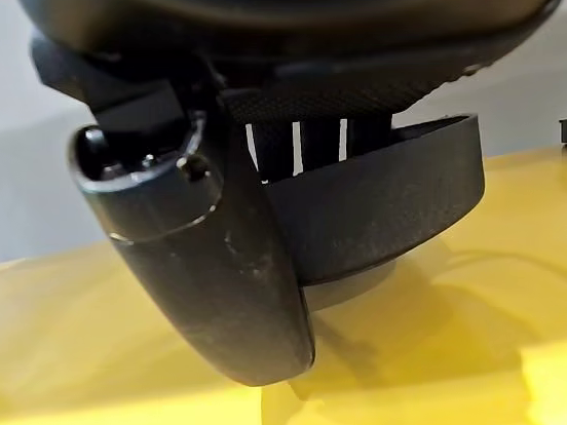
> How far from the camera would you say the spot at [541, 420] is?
9.7 centimeters.
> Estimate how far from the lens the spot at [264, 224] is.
6.7 centimeters.
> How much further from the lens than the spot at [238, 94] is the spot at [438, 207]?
2.4 centimeters.
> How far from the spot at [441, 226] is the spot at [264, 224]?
5.3 centimeters.
